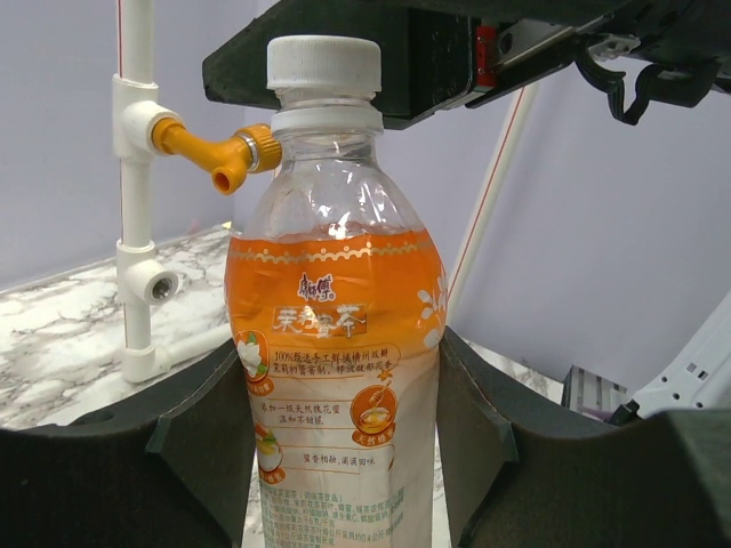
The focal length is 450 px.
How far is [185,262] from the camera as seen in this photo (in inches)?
30.67

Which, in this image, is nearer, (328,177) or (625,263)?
(328,177)

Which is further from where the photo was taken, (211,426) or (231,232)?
(231,232)

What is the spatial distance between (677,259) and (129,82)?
719mm

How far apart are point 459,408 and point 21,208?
2.284ft

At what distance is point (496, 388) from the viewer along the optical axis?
91 mm

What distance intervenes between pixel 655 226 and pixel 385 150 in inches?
17.25

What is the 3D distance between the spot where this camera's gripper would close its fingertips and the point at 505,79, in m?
0.103

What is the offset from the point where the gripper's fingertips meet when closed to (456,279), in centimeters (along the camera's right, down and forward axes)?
(13.1, -1.9, 49.1)

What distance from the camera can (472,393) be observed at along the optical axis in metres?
0.090

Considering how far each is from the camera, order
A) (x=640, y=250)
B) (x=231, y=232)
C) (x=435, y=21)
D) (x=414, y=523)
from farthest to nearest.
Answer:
(x=231, y=232) → (x=640, y=250) → (x=435, y=21) → (x=414, y=523)

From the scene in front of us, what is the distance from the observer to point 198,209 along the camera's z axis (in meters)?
0.888

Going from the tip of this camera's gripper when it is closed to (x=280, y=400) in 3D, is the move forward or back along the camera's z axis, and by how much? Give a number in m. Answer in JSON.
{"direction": "back", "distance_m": 0.039}

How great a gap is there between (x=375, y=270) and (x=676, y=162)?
2.220 ft

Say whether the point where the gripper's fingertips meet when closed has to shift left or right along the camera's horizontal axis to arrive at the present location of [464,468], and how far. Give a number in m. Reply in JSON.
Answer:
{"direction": "right", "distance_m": 0.027}

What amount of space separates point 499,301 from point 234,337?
2.374 ft

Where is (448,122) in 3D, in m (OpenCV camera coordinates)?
(0.127, -0.253, 0.720)

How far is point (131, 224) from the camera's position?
41.4cm

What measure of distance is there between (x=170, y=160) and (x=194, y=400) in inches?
31.30

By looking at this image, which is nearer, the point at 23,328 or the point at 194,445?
the point at 194,445

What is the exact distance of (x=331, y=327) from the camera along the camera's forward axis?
0.103m

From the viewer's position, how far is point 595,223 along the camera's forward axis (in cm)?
68.1

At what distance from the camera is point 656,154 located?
0.616 m

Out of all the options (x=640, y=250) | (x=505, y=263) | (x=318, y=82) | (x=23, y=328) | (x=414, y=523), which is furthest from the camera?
(x=505, y=263)

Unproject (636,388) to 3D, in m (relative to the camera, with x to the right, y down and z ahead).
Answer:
(0.445, 0.182, 0.739)

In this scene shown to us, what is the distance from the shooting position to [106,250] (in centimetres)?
73.1

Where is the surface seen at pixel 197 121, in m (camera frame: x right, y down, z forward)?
(-0.304, -0.279, 0.784)
